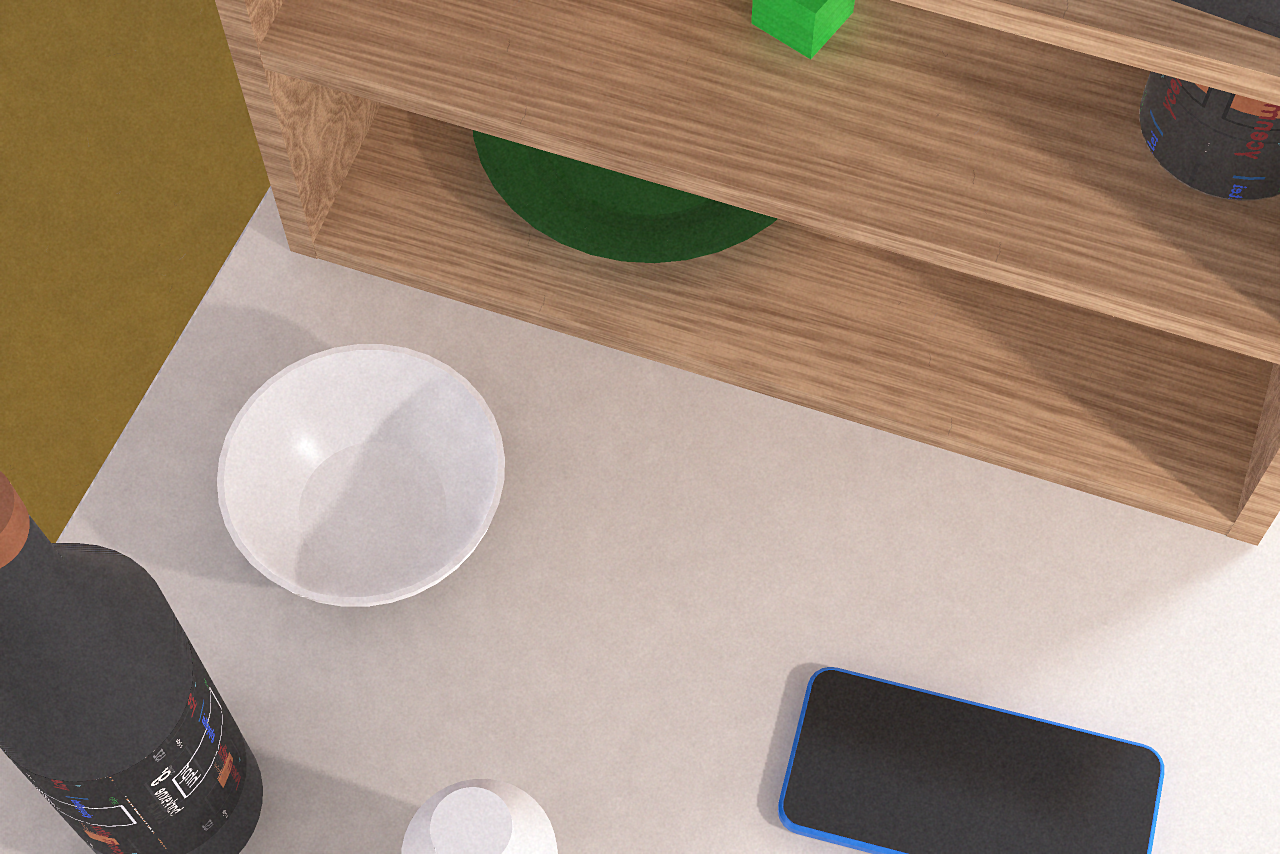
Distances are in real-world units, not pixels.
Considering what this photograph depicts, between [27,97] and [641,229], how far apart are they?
105.5cm

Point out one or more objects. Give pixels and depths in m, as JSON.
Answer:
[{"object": "bowl", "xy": [361, 474], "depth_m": 0.957}]

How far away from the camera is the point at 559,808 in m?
0.890

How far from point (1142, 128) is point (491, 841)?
0.376 meters

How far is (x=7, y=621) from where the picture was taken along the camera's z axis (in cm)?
66.5

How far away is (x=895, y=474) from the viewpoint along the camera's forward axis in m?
0.959

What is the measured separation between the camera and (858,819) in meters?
0.879

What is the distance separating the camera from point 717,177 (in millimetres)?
834

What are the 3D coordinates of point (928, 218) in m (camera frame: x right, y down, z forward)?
(0.113, -0.082, 0.825)

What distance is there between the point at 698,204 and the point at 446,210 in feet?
0.396

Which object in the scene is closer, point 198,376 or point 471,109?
point 471,109

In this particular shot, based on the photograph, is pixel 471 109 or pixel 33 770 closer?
pixel 33 770

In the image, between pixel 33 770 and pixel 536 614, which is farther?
pixel 536 614

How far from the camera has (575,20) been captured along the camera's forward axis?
2.852ft

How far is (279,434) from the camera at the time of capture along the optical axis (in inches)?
37.24

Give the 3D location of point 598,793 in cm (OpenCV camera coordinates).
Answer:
(-1.8, 15.6, 89.3)

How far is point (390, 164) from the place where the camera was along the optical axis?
1020 mm

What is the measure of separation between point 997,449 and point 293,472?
0.318 meters
